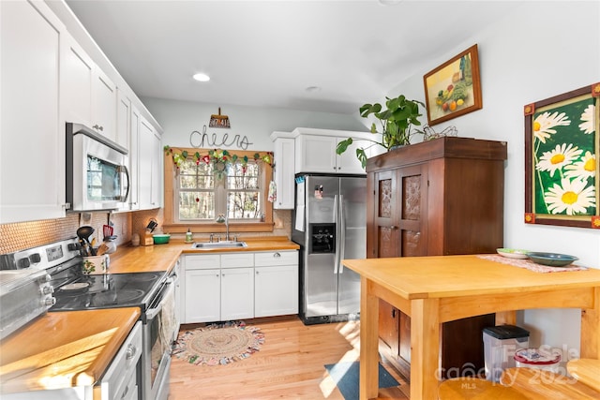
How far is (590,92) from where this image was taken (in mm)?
1612

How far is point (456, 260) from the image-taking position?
1.77 m

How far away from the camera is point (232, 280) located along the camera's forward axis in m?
3.41

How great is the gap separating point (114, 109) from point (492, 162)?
2.67 m

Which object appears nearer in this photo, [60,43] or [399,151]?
[60,43]

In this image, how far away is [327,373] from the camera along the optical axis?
2533 mm

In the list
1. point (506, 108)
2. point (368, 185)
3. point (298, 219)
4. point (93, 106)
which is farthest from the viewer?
point (298, 219)

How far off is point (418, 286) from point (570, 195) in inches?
46.9

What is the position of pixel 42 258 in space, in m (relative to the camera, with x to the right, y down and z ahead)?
(-1.53, 0.35, 1.81)

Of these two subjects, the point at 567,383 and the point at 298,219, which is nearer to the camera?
the point at 567,383

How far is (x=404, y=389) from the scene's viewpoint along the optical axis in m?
2.16

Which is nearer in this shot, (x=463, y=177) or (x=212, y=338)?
(x=463, y=177)

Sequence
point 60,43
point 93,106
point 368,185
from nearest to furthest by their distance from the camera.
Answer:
point 60,43
point 93,106
point 368,185

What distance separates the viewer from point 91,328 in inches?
48.6

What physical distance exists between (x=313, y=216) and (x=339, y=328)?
50.8 inches

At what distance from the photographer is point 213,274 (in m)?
3.35

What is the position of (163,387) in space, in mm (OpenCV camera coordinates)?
(-898, 1234, 2010)

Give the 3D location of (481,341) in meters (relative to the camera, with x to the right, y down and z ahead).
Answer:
(1.16, 0.91, 1.96)

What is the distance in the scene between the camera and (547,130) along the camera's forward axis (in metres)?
1.83

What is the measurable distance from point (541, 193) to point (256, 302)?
2829mm

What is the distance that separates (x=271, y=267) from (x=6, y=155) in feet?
9.07

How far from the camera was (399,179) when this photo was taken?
2.46 meters

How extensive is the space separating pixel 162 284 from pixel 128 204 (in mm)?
814
